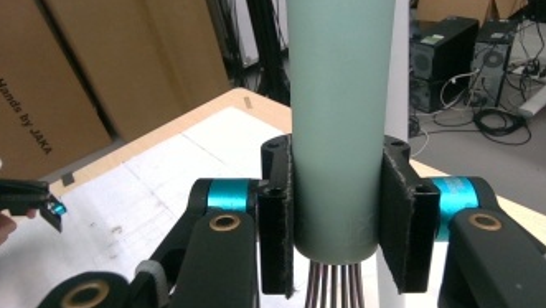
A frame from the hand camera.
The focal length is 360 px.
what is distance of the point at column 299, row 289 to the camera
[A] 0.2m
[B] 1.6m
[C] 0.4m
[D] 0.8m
[C] 0.4m

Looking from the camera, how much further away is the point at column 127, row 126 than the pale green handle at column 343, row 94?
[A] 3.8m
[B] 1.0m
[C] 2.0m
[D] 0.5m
[C] 2.0m

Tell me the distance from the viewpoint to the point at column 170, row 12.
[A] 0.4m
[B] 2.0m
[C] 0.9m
[B] 2.0m

